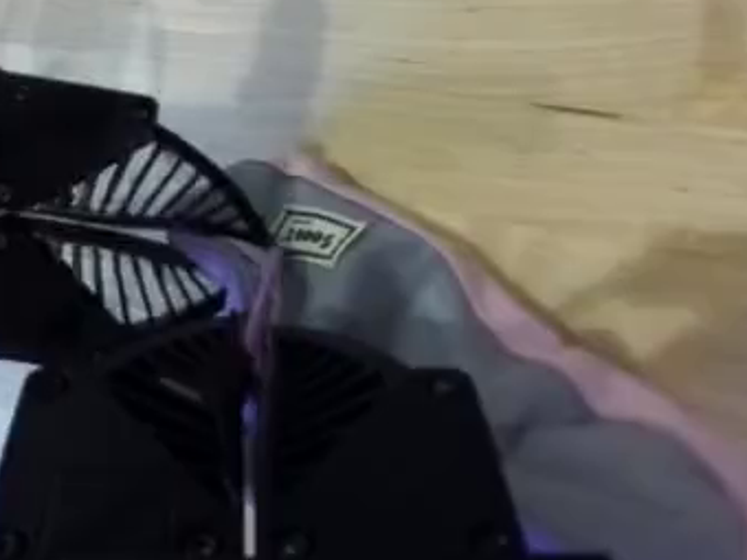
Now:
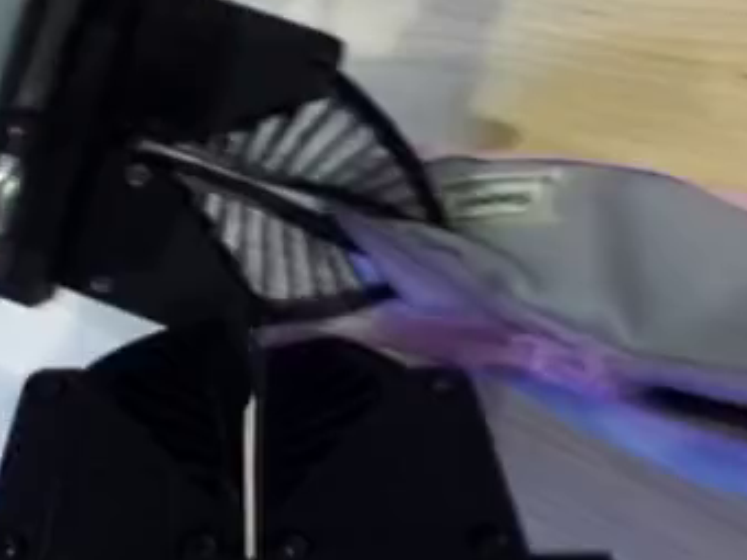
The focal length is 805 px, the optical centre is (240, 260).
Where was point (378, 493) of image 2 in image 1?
on the gripper
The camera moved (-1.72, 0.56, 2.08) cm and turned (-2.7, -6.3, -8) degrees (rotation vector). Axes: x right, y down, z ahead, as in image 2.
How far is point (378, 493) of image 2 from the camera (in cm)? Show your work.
Same point in image 1: it moves with the camera, so can't triangulate
Depth by eye ≈ 11.9 cm
